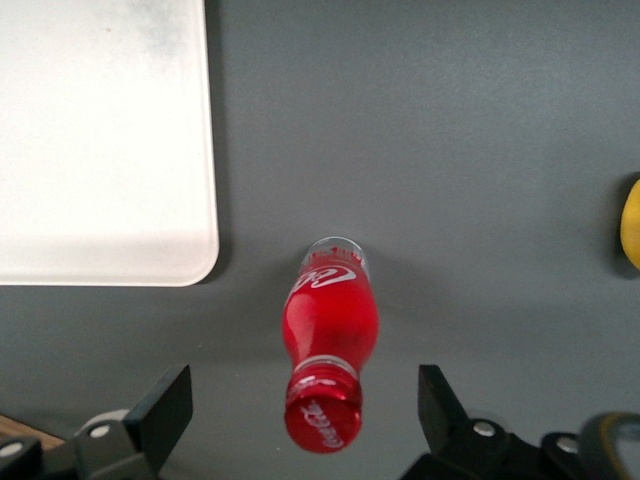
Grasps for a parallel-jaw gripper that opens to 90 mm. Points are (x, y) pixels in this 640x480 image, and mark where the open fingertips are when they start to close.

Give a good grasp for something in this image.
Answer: [[245, 350], [409, 368]]

